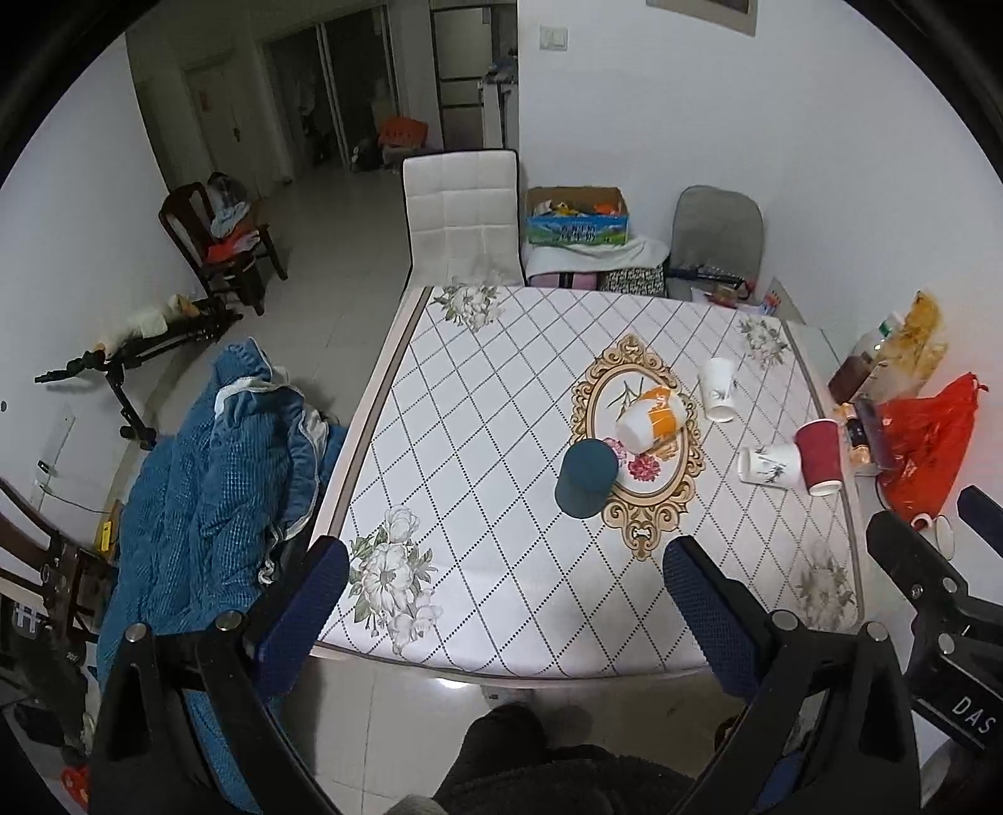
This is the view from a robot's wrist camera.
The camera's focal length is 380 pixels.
**To bring the camera into contact with one of the white cup at pixel (718,389) or the white chair at pixel (461,214), which needs more travel?**
The white chair

**Which way does the white cup at pixel (718,389) travel if it's shoved inward, toward the photo's middle, right or left?**
Left

**Looking at a transparency of this image from its reverse side, is the grey chair at pixel (715,239) to the right or left?**
Left

**Compared with the teal cup at pixel (587,477), which side edge of the frame is the upside-down red cup at pixel (820,456) farther from, right or left?**
Left

**To touch the white chair at pixel (461,214) and then the grey chair at pixel (715,239), should the gripper travel to the left or right?**
Right

**Moving at the same steady speed straight from the camera, which could the gripper reach first, the grey chair at pixel (715,239) or the orange-and-white cup at pixel (652,419)?**
The orange-and-white cup

